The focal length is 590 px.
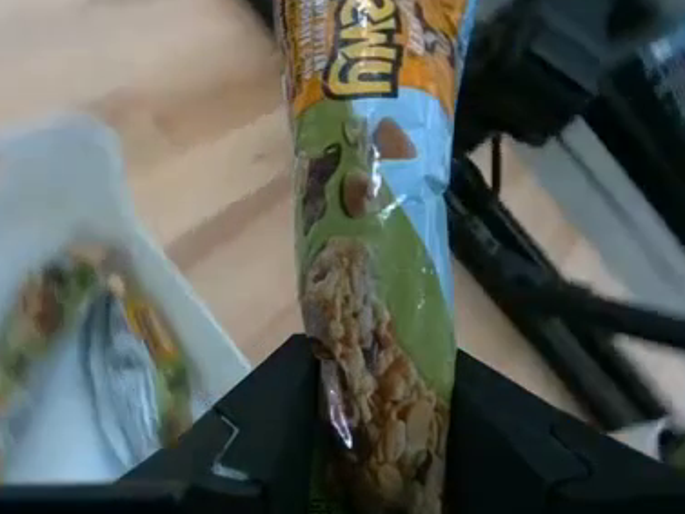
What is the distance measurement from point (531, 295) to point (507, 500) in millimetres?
409

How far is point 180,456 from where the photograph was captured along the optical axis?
0.203 feet

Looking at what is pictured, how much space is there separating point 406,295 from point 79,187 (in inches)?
8.57

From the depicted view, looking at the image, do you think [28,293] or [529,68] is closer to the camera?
[28,293]

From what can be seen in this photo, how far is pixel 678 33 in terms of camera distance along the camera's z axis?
75.5 centimetres

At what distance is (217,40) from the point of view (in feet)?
1.422

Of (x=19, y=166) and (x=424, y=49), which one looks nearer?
(x=424, y=49)

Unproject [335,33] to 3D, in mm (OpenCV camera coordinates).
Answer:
(-1, -38, 99)

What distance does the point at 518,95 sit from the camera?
38.7 cm

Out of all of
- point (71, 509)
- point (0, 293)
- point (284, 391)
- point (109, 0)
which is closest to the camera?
point (71, 509)

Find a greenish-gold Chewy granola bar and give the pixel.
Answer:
[373,271]

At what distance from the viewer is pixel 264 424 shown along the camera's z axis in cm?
7.0

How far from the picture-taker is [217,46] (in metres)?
0.430

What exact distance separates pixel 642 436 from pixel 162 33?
0.429 meters

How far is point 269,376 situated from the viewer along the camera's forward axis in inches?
3.35

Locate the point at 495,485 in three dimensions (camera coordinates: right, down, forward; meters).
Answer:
(0.018, 0.028, 0.072)

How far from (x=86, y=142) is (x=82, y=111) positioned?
0.369ft

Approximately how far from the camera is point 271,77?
447mm
